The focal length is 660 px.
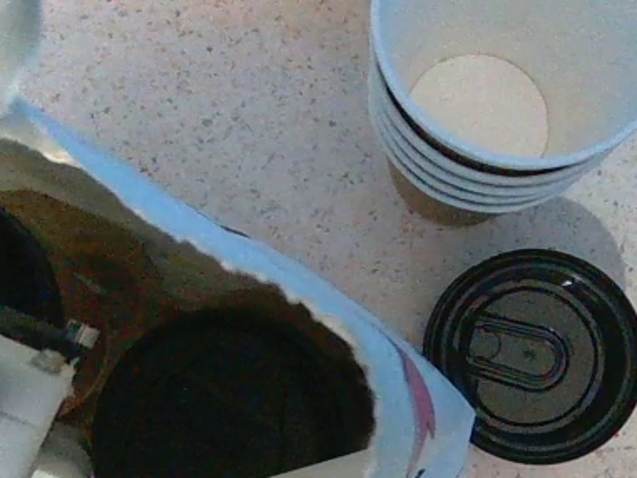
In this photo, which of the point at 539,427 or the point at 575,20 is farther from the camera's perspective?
the point at 539,427

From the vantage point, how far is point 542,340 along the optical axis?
11.01 inches

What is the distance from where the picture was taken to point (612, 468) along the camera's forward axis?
29.3 cm

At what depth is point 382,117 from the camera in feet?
0.716

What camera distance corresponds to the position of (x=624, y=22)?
0.205 m

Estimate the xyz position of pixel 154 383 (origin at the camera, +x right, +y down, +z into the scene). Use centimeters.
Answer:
(-5.1, 4.6, 20.5)

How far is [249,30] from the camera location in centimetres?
34.8

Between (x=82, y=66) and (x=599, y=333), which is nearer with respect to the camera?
(x=599, y=333)

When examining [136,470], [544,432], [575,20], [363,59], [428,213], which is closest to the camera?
[136,470]

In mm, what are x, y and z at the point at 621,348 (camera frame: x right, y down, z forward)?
(126, 45, 263)

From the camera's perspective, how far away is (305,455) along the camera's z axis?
199mm

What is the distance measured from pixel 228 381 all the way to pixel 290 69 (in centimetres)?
19.1

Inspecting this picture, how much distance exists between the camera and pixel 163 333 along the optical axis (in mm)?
211

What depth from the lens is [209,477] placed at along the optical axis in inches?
7.67

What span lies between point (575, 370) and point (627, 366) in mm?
24

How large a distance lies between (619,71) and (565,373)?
5.20 inches

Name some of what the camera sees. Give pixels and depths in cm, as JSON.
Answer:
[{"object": "loose black lid", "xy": [535, 353], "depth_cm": 28.0}]

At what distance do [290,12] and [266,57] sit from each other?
0.089 ft
